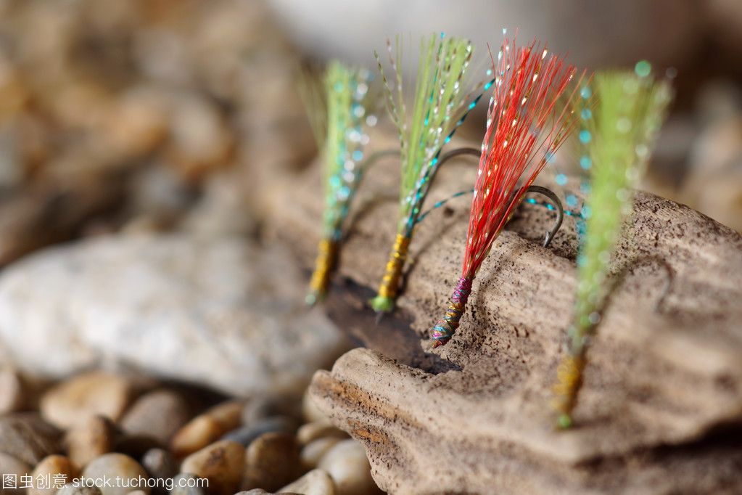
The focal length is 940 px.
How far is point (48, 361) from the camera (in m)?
0.186
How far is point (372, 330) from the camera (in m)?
0.160
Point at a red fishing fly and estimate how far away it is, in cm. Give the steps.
Pixel: (513, 152)
Endpoints: (439, 345), (548, 54)
Size in pixels = √((548 − 439)² + (345 − 54)²) = 311 px
Actual size ≈ 4.6 cm
Depth = focal length × actual size / size in pixels = 940 × 4.6 / 311 = 13.9 cm
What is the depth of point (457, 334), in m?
0.142
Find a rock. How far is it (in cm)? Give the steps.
Pixel: (87, 399)
Endpoints: (40, 409), (133, 388)
Size in pixels = √((133 − 40)² + (409 − 388)²) = 95 px
Actual size ≈ 1.8 cm
Depth = focal length × actual size / size in pixels = 940 × 1.8 / 95 = 17.8 cm
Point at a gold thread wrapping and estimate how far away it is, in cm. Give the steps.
Pixel: (394, 268)
Endpoints: (386, 297), (404, 236)
Size in pixels = √((404 − 386)² + (297 − 236)²) = 64 px
Actual size ≈ 1.0 cm
Depth = focal length × actual size / size in pixels = 940 × 1.0 / 64 = 14.7 cm
